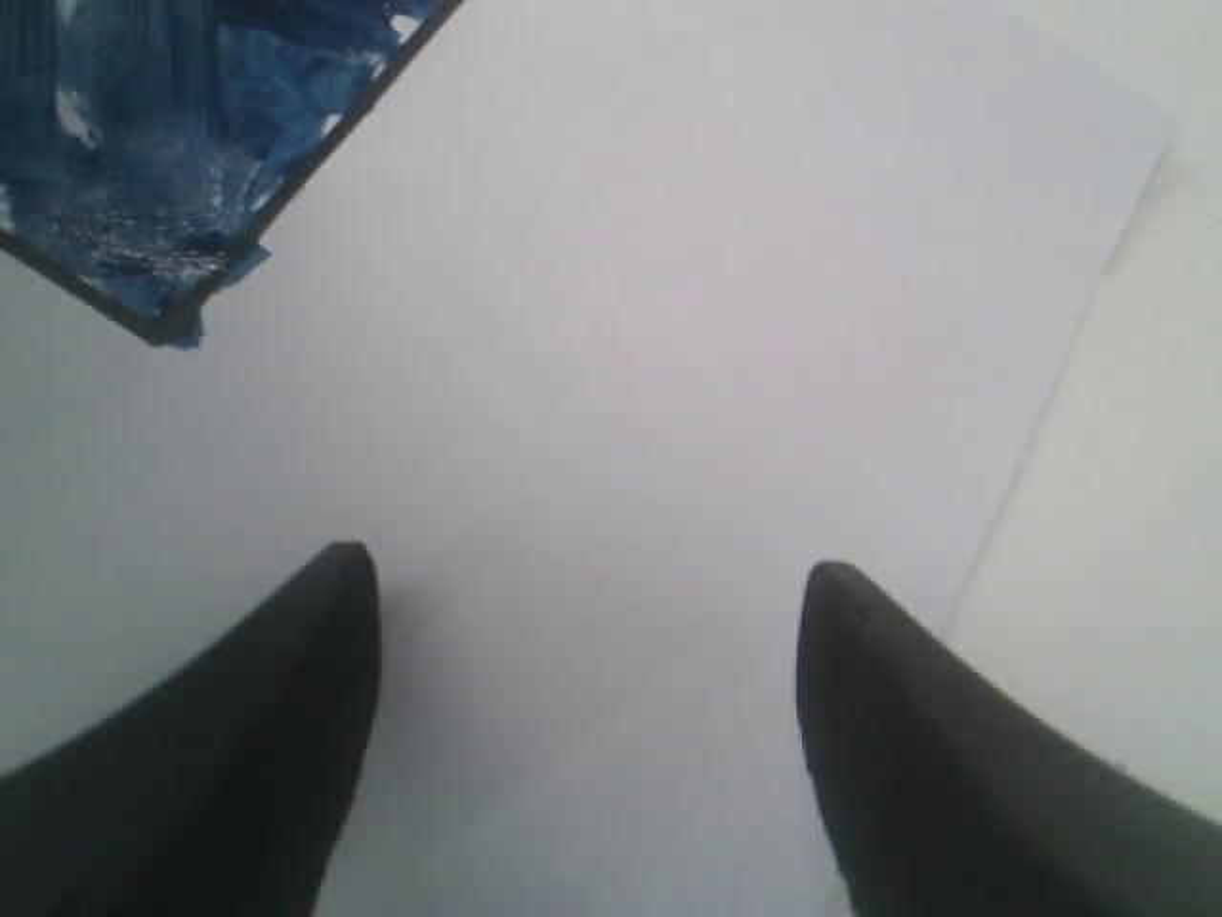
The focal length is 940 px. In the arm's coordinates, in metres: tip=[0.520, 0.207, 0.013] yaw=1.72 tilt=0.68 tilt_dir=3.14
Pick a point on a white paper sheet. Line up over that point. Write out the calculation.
White paper sheet: pixel (764, 287)
Going straight down, the gripper lands at: (591, 670)
Error right in the picture ≈ 0.027 m
Error up in the picture ≈ 0.062 m
Picture right, in the arm's axes = (cos(yaw), sin(yaw)) = (cos(1.72), sin(1.72)) = (-0.149, 0.989)
Picture up, in the arm's axes = (-sin(yaw), cos(yaw)) = (-0.989, -0.149)
Move = error right * picture right + error up * picture up = 0.027 * (-0.149, 0.989) + 0.062 * (-0.989, -0.149) = (-0.065, 0.017) m
Target = tip + move = (0.520, 0.207) + (-0.065, 0.017) = (0.455, 0.224) m
Length of the move = sqrt((-0.065)^2 + 0.017^2) = 0.067 m
Already lined up (within 0.02 m)? 0.067 >= 0.02, so no
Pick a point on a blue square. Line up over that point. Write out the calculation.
Blue square: pixel (155, 134)
Going straight down, the gripper lands at: (591, 670)
Error right in the picture ≈ -0.070 m
Error up in the picture ≈ 0.078 m
Picture right, in the arm's axes = (cos(yaw), sin(yaw)) = (cos(1.72), sin(1.72)) = (-0.149, 0.989)
Picture up, in the arm's axes = (-sin(yaw), cos(yaw)) = (-0.989, -0.149)
Move = error right * picture right + error up * picture up = -0.070 * (-0.149, 0.989) + 0.078 * (-0.989, -0.149) = (-0.067, -0.081) m
Target = tip + move = (0.520, 0.207) + (-0.067, -0.081) = (0.453, 0.126) m
Length of the move = sqrt((-0.067)^2 + (-0.081)^2) = 0.105 m
Already lined up (within 0.02 m)? 0.105 >= 0.02, so no
